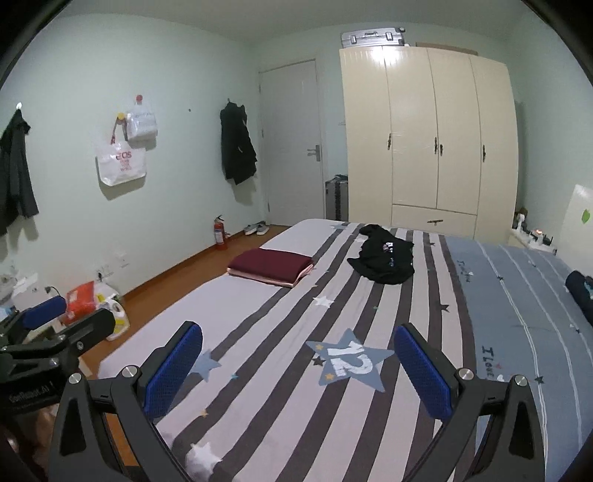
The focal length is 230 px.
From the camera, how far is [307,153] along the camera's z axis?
2.493m

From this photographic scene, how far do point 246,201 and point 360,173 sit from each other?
4.907 feet

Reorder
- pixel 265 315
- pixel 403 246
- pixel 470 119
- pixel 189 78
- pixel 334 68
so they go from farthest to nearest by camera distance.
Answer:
pixel 334 68 → pixel 189 78 → pixel 470 119 → pixel 403 246 → pixel 265 315

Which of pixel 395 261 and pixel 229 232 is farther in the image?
pixel 229 232

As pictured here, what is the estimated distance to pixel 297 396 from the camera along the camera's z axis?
0.327m

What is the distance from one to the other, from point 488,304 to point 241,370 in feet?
2.613

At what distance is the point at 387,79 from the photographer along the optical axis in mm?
1360

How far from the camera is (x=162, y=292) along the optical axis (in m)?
1.647

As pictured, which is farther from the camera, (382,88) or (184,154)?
(184,154)

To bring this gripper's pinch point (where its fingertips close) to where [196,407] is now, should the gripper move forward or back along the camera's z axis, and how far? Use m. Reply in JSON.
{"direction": "forward", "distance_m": 0.165}

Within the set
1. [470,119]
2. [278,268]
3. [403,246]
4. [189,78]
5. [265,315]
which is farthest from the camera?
[189,78]

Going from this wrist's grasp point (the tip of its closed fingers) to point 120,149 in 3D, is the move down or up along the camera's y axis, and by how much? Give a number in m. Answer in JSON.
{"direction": "up", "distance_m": 0.827}

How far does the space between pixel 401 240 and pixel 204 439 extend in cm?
107.1

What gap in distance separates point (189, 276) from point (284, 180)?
64.88 inches

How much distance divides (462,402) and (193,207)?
92.20 inches

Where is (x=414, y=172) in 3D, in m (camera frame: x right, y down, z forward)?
(0.962, -0.693, 1.613)

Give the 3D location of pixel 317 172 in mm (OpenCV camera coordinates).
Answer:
(237, -982, 2535)

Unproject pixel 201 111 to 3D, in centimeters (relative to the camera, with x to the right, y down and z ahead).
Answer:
(-96.9, -146.6, 183.4)

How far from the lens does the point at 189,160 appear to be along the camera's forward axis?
74.33 inches

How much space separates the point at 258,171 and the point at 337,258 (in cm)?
224.9

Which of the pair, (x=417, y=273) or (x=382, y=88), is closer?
(x=417, y=273)

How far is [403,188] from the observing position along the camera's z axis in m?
1.712

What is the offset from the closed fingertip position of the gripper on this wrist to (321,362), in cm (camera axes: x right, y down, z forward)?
(4.5, 16.1, 26.8)

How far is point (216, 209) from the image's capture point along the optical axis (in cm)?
233.9

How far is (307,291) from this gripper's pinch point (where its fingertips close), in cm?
51.7

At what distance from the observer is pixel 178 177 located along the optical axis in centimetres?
183.3

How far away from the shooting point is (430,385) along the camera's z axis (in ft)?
0.225
